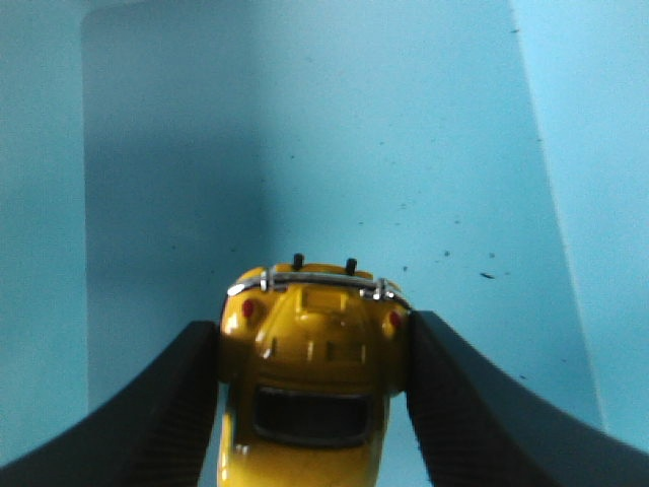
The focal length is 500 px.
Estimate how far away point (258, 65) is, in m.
0.260
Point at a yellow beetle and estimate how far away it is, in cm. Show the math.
Position in the image: (314, 342)
Edges: (218, 368), (404, 376)
Apparent span = sqrt((404 - 218)**2 + (376 - 368)**2) = 186 px
True span ~ 4.0 cm
Depth = focal length * true span / apparent span = 500 * 4.0 / 186 = 10.8 cm
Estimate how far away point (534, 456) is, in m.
0.063
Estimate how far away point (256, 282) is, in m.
0.106
